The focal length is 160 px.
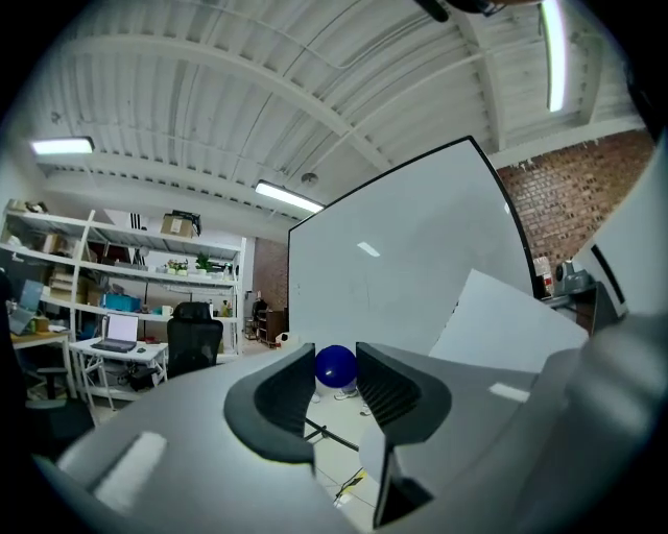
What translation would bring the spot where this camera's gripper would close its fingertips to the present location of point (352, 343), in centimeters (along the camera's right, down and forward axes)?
(7.0, 28.8, 53.8)

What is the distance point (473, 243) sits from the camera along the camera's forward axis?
39.6cm

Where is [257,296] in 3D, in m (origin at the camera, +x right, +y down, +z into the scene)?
(-3.194, 1.278, 6.091)

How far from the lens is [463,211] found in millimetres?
421

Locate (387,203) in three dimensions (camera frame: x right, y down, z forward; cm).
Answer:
(22.6, -26.4, 62.3)

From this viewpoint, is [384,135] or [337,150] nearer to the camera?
[384,135]

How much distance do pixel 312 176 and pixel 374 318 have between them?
5.443 feet

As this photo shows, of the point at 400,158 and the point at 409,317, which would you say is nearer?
the point at 409,317

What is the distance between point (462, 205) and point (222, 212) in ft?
9.718

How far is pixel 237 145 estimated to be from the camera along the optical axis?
1.401m

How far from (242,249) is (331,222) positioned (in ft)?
4.629

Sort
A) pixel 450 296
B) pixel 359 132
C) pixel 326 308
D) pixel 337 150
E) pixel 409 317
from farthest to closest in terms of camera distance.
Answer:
pixel 337 150 → pixel 359 132 → pixel 326 308 → pixel 409 317 → pixel 450 296

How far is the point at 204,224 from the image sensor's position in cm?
221.6

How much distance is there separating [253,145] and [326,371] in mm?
2224

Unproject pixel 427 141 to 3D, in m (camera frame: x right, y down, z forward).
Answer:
(1.141, -1.535, 1.466)

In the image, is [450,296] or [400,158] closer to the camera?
[450,296]

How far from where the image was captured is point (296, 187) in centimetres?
216.0

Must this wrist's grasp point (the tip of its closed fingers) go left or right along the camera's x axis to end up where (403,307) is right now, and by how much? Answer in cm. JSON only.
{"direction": "right", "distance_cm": 23.9}

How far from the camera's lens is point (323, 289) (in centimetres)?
81.5

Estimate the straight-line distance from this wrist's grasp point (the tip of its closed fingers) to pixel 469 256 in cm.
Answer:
51.0

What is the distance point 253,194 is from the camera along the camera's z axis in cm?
220.3

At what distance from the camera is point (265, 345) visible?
4.595m

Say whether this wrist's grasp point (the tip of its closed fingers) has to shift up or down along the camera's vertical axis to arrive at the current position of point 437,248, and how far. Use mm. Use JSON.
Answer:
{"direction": "up", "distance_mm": 111}

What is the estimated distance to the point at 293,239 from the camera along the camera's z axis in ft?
3.551

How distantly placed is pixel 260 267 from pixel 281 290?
1.999 metres

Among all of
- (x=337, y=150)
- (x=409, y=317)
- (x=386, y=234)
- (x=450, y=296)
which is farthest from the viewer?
(x=337, y=150)

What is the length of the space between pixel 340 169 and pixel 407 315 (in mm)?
2132
